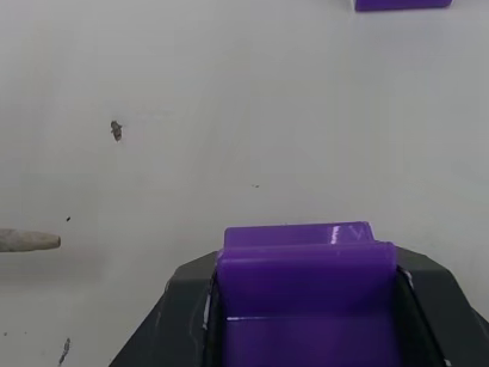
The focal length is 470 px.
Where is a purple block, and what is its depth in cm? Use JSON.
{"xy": [304, 287], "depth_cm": 7.8}
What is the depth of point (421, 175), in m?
0.112
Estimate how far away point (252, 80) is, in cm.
13.4
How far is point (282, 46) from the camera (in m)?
0.139
